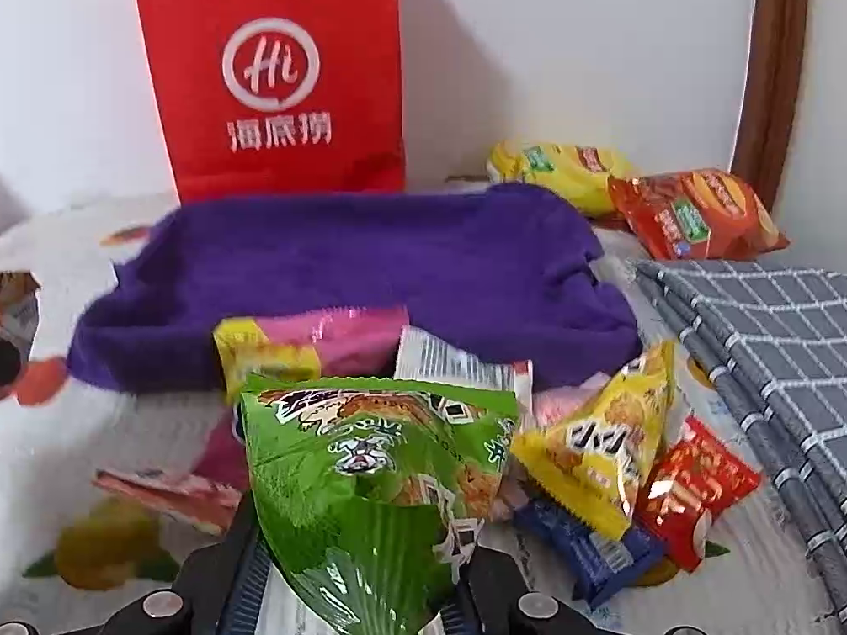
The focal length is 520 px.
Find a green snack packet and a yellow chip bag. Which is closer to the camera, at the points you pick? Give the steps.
Green snack packet: at (375, 479), depth ≈ 7.8 cm
Yellow chip bag: at (594, 461), depth ≈ 18.7 cm
Depths: 7.8 < 18.7
Closer: green snack packet
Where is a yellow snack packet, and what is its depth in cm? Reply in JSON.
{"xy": [576, 172], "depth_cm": 45.7}
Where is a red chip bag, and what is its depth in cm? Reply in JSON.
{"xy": [693, 214], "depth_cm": 37.6}
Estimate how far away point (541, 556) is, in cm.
20.2
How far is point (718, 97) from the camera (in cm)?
46.9
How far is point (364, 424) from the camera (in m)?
0.091
